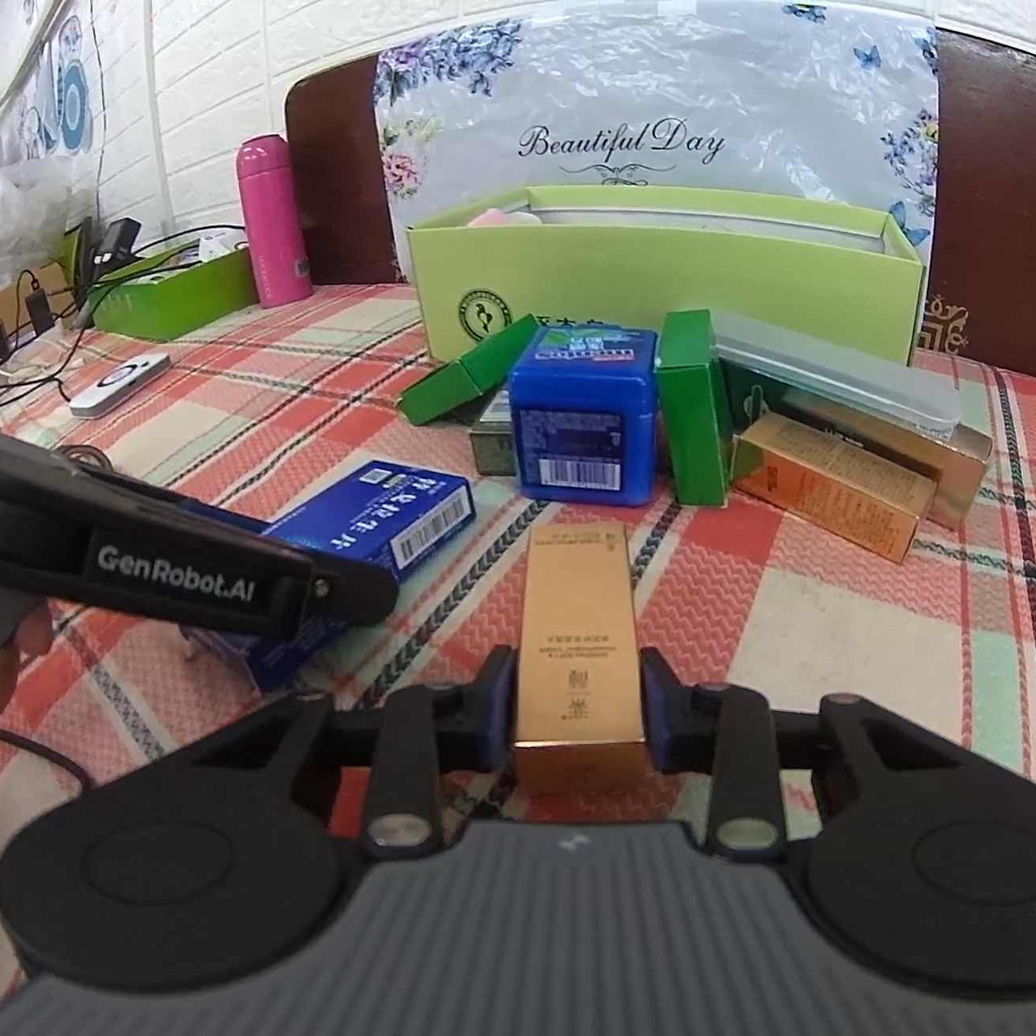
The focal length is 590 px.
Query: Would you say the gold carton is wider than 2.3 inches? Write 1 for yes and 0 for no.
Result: 0
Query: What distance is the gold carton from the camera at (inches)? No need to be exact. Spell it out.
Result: five inches
